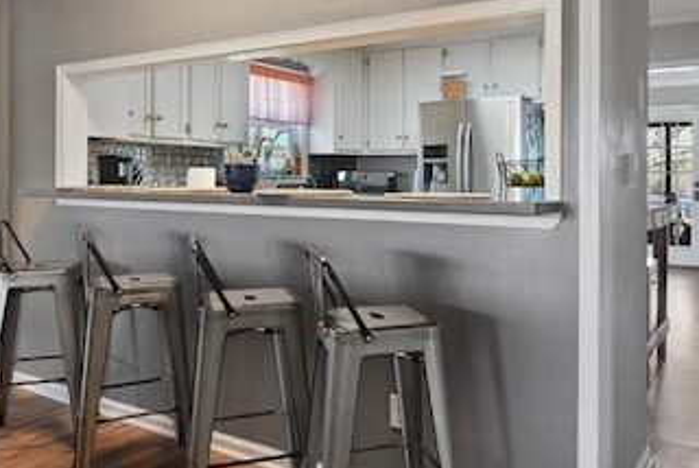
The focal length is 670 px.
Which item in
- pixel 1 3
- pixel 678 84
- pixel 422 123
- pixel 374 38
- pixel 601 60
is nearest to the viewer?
pixel 601 60

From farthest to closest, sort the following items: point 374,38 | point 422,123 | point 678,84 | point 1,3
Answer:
1. point 678,84
2. point 422,123
3. point 1,3
4. point 374,38

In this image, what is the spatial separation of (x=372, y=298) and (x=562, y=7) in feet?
3.73

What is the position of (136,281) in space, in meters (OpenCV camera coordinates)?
(-0.78, 0.17, 2.68)

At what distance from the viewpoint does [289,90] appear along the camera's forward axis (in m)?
5.89

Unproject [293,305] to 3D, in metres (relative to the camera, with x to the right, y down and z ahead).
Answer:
(-0.17, 0.22, 2.22)

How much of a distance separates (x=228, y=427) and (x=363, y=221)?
1.14m

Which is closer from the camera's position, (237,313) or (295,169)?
(237,313)

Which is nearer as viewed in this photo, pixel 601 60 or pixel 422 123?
pixel 601 60

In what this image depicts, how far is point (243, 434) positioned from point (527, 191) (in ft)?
5.14

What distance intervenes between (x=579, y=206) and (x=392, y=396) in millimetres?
954

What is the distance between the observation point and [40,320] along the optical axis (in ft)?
12.3

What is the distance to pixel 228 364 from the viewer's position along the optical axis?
2.84 meters

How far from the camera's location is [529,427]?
203cm

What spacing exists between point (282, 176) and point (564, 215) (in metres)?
4.14

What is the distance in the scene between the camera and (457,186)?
16.9 ft

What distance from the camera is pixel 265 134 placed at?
5630 millimetres

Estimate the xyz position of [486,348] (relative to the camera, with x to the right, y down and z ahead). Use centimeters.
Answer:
(43, 36, 209)

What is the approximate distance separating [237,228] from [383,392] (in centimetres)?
88

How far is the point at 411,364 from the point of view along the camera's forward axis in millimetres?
2163

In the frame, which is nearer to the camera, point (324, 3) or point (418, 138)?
point (324, 3)

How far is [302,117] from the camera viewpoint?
19.9 feet

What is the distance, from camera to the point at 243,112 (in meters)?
5.23
